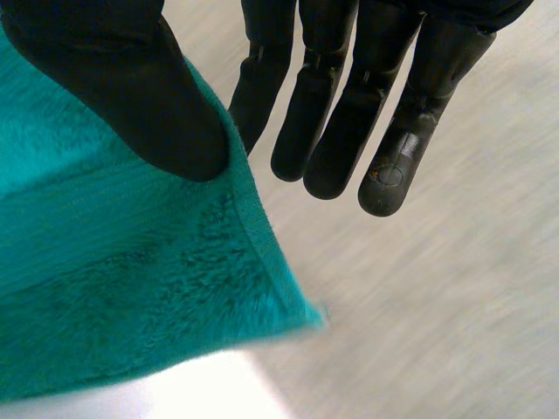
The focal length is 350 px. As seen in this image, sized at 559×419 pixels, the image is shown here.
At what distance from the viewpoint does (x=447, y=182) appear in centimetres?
47.1

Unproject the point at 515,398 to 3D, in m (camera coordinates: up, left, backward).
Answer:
(-0.254, -0.317, -0.452)

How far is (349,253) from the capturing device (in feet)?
1.670

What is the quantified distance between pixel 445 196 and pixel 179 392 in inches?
16.59

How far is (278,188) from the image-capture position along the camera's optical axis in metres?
0.537

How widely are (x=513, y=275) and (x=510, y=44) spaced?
11.97 inches

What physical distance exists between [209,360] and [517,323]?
16.37 inches

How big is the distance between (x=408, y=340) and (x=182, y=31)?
23.78 inches

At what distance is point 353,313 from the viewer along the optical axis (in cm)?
50.8

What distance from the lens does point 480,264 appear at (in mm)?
461

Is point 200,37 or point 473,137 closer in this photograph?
point 473,137

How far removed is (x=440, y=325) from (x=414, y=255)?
4.04 inches

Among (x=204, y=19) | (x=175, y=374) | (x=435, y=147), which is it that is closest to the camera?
(x=175, y=374)

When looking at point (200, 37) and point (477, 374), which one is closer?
point (477, 374)

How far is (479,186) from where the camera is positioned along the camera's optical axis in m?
0.460

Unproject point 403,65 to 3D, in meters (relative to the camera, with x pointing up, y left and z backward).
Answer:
(0.199, -0.180, -0.483)

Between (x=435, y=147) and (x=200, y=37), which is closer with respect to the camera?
(x=435, y=147)

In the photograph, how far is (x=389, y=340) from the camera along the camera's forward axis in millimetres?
495

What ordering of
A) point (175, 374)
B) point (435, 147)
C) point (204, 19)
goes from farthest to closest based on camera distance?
point (204, 19) → point (435, 147) → point (175, 374)

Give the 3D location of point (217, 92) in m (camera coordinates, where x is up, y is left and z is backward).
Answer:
(0.187, 0.097, -0.564)

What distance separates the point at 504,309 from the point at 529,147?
0.217m

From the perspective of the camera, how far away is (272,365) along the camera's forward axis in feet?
1.781

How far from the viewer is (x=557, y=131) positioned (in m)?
0.435
